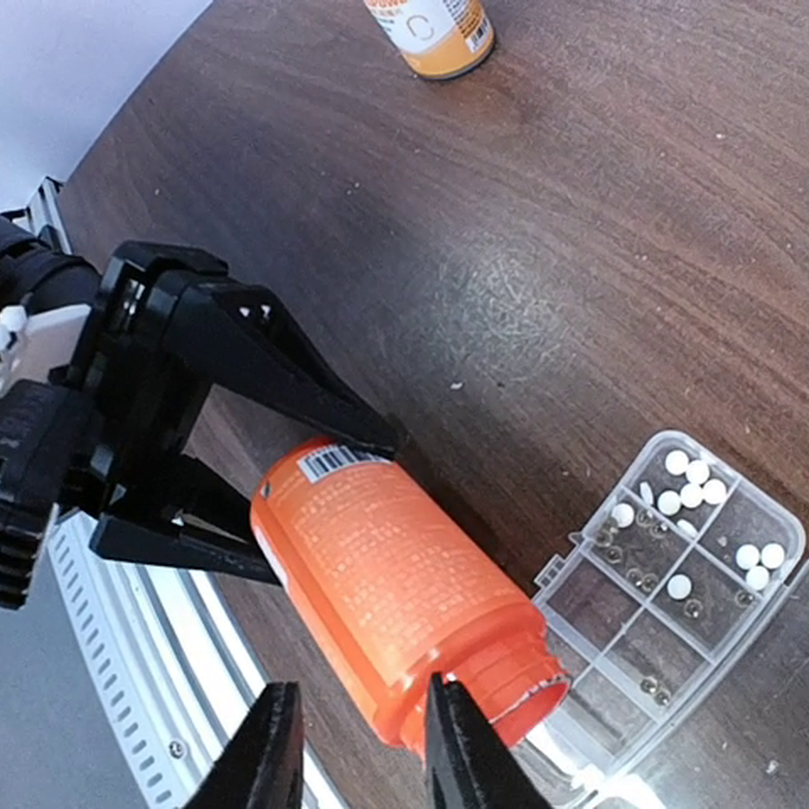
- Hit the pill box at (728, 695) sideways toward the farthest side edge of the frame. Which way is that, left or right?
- Left.
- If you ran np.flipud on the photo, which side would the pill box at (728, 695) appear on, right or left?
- Right.
